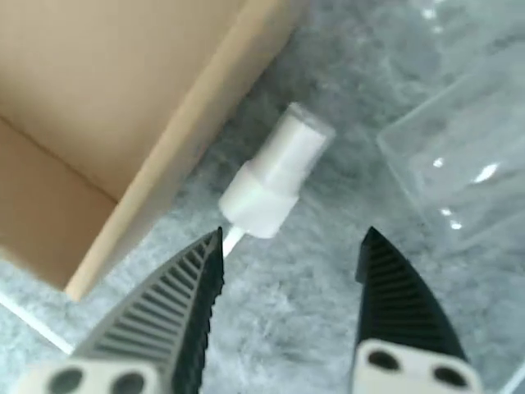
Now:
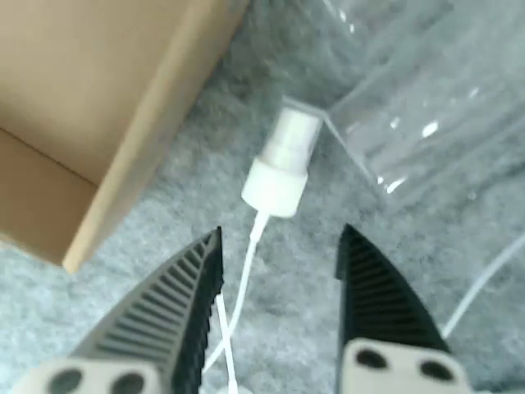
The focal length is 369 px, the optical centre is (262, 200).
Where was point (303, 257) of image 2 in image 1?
[334, 298]
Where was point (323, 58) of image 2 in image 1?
[379, 73]
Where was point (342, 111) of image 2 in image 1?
[398, 132]
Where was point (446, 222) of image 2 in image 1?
[507, 270]
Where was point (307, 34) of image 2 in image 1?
[363, 45]
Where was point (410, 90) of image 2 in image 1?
[477, 117]
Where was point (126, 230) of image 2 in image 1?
[137, 249]
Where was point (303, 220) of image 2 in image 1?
[337, 255]
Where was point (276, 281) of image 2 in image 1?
[299, 322]
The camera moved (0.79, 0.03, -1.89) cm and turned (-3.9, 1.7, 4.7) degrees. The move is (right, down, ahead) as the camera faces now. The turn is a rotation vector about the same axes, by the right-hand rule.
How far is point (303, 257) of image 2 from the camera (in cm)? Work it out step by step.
In image 1: (334, 298)
Lens distortion: small
With the camera's turn undone = (334, 298) rotated by (3.9, -1.7, -4.7) degrees = (328, 265)
Disparity in x = 328 - 303 = 25 px
Pixels from centre = 328 - 262 = 66 px
Depth = (focal length × move right - pixels from centre × move ahead) / disparity = (369 × 0.79 - 66 × (-1.89)) / 25 = (291.51 - (-124.74)) / 25 = 416.25 / 25 = 16.6 cm
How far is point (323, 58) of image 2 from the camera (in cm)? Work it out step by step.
In image 1: (379, 73)
Lens distortion: small
With the camera's turn undone = (379, 73) rotated by (3.9, -1.7, -4.7) degrees = (358, 36)
Disparity in x = 358 - 323 = 35 px
Pixels from centre = 358 - 262 = 96 px
Depth = (focal length × move right - pixels from centre × move ahead) / disparity = (369 × 0.79 - 96 × (-1.89)) / 35 = (291.51 - (-181.44)) / 35 = 472.95 / 35 = 13.5 cm
